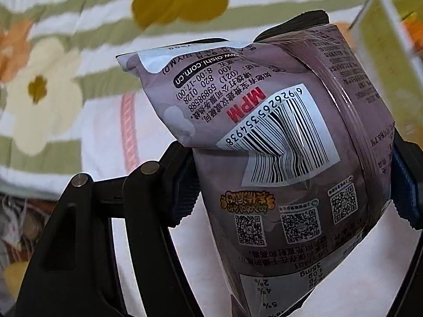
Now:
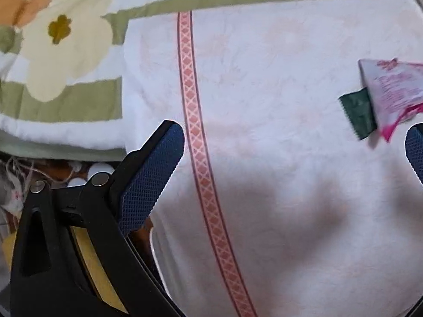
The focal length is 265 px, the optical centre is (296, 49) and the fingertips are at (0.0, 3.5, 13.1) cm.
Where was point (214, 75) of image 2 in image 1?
[153, 155]
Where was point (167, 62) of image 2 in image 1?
[115, 144]
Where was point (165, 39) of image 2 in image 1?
[112, 122]
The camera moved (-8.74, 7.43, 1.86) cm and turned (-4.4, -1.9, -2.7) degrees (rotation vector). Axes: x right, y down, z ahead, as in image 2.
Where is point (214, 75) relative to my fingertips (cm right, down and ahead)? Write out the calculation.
In image 1: (153, 155)
Lens distortion: too large to triangulate
Depth ≈ 26.4 cm
Right of the camera ≈ -8.5 cm
Down from the camera ≈ 2.7 cm
Offset = (right, down, depth) - fingertips = (-8.5, 2.7, 26.4) - (0.0, 3.5, 13.1) = (-8.5, -0.8, 13.3) cm
Between the fingers? no
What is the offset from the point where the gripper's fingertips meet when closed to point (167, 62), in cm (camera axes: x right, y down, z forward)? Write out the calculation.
In image 1: (115, 144)
Lens distortion: too large to triangulate
Depth ≈ 25.5 cm
Right of the camera ≈ -13.6 cm
Down from the camera ≈ 1.4 cm
Offset = (right, down, depth) - fingertips = (-13.6, 1.4, 25.5) - (0.0, 3.5, 13.1) = (-13.6, -2.1, 12.4) cm
Between the fingers? no
